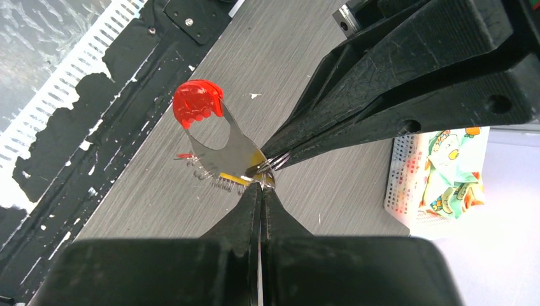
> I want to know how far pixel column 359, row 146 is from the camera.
About 61.1 centimeters.
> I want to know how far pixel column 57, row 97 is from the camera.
About 33.1 centimeters.
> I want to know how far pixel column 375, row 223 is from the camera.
About 67.9 centimeters.
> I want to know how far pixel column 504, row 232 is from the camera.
About 64.6 centimeters.
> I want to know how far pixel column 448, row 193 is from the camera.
About 68.9 centimeters.
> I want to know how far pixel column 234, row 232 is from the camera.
About 8.2 centimeters.
